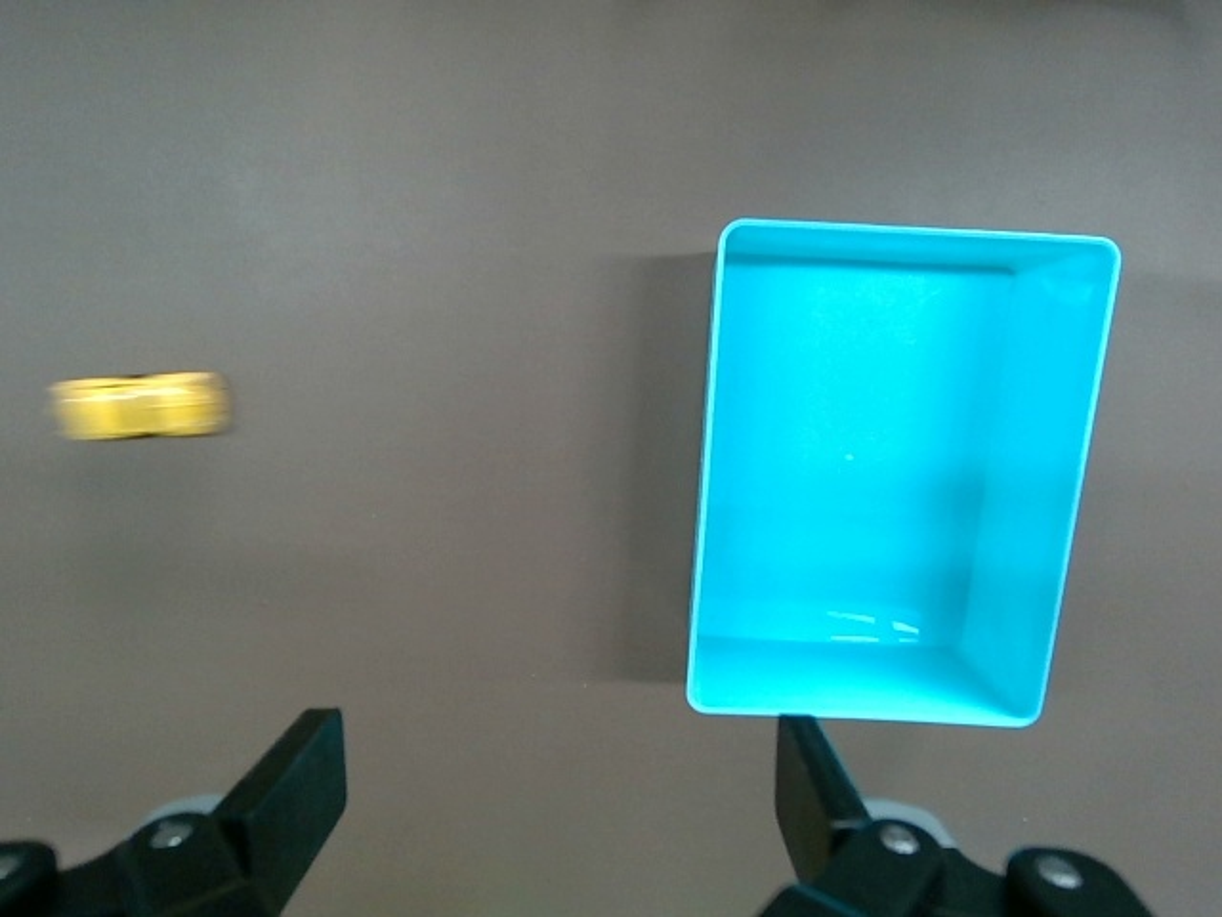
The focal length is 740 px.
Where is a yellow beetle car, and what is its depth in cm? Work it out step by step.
Pixel: (167, 402)
Opposite edges: (54, 409), (228, 403)
Apparent size = √((228 - 54)² + (409 - 403)²) = 174 px
Physical size ≈ 13.8 cm
Distance = focal length · physical size / apparent size = 740 · 13.8 / 174 = 58.7 cm
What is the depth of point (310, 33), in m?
0.517
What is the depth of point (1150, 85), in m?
0.516
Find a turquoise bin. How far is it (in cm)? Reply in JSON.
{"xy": [905, 373], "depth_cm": 55.2}
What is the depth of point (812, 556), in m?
0.578
